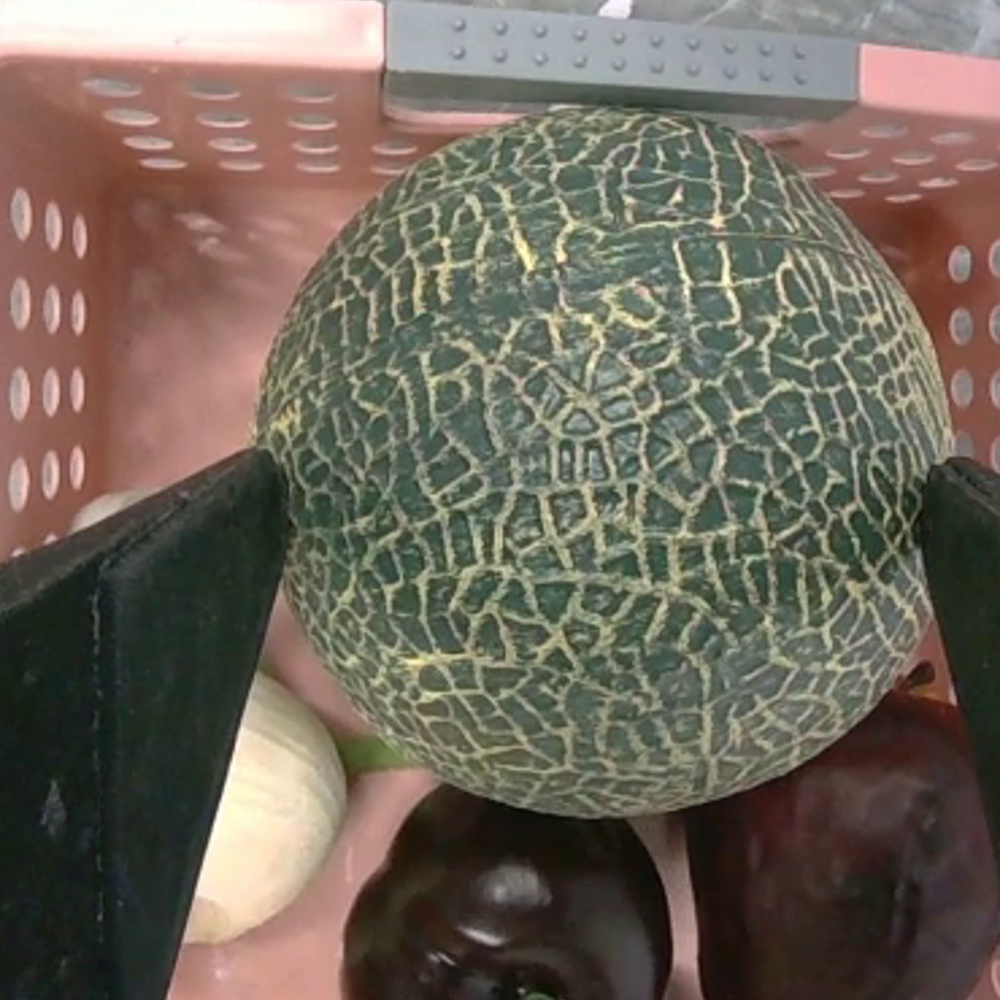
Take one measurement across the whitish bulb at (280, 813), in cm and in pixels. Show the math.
Real size ≈ 4.1 cm
Edges: (248, 930), (309, 709)
Apparent size = √((309 − 248)² + (930 − 709)²) = 229 px
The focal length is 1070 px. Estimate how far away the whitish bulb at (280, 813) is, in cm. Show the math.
Distance from the camera = focal length × real size / apparent size = 1070 × 4.1 / 229 = 19.2 cm
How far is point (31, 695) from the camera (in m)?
0.086
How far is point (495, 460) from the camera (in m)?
0.129
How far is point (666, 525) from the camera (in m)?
0.128
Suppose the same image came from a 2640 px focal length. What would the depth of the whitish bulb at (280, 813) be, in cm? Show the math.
Distance from the camera = focal length × real size / apparent size = 2640 × 4.1 / 229 = 47.3 cm
